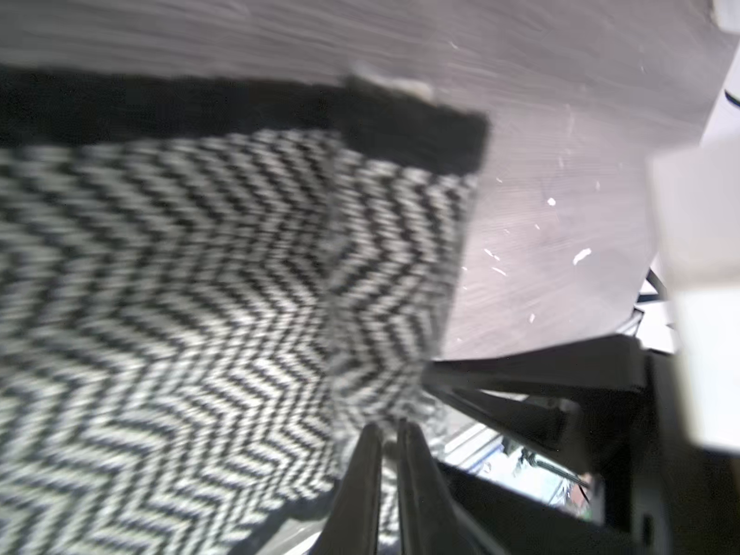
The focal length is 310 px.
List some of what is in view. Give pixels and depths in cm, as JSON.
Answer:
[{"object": "scarf", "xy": [174, 288], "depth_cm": 10.8}]

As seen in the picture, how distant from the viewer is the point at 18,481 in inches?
4.05

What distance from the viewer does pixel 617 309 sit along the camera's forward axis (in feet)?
1.572

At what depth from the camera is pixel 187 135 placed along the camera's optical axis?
0.313 feet

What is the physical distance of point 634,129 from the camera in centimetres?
29.4

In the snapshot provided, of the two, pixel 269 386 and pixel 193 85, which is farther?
pixel 269 386

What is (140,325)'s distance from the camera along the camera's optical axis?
0.106 m

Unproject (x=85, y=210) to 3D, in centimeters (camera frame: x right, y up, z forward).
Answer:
(-7.8, 1.7, 8.8)

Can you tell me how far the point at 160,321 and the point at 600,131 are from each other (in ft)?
1.109

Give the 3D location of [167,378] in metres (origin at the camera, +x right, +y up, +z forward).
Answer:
(-0.073, -0.034, 0.117)

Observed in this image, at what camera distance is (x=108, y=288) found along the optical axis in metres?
0.097

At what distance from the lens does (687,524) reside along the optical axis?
0.217 ft

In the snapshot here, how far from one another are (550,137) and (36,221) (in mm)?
273

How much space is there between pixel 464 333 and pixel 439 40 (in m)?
0.189

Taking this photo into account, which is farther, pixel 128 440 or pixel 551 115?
pixel 551 115

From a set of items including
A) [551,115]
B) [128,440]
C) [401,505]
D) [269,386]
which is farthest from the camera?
[551,115]

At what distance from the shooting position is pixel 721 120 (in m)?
0.419

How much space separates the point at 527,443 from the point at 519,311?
191 millimetres
